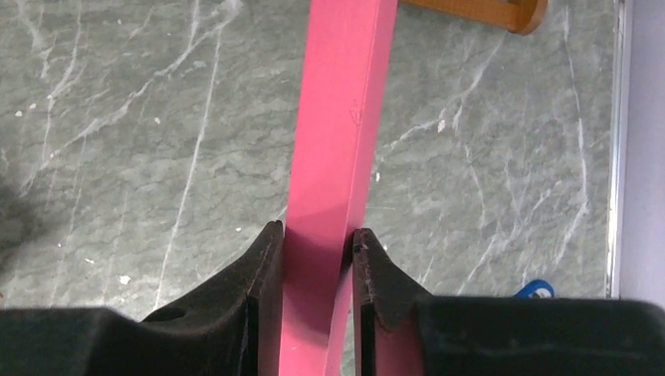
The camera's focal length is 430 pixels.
**Question:** I want to know how far the spot at (36, 198) is from the camera. Roughly is fine. Reply in plain English.
**Answer:** 33 centimeters.

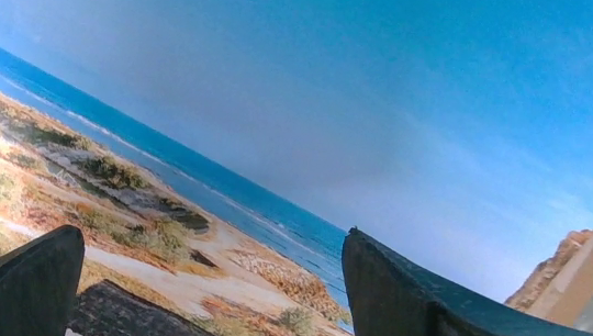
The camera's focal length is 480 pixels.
**Question:** I want to know how far the spot at (103, 116) is from the camera. Roughly is fine. Reply in plain English.
**Answer:** 17 centimeters.

